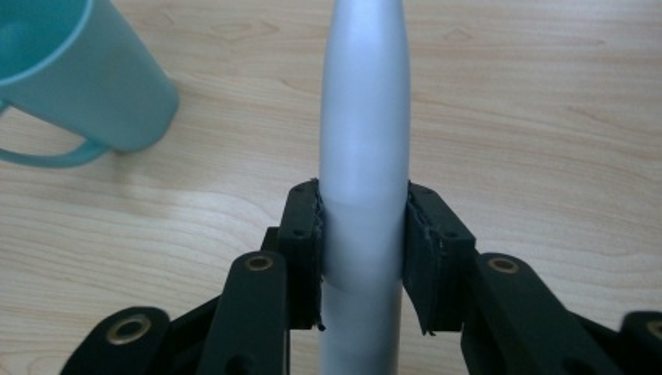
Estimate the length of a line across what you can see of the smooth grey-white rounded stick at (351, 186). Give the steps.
True size ≈ 2.3 cm
Opposite edges: (321, 186), (406, 188)
Size in pixels = √((406 - 321)² + (188 - 186)²) = 85 px
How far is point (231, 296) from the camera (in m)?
0.060
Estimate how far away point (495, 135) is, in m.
0.232
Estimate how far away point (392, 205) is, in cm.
8.7
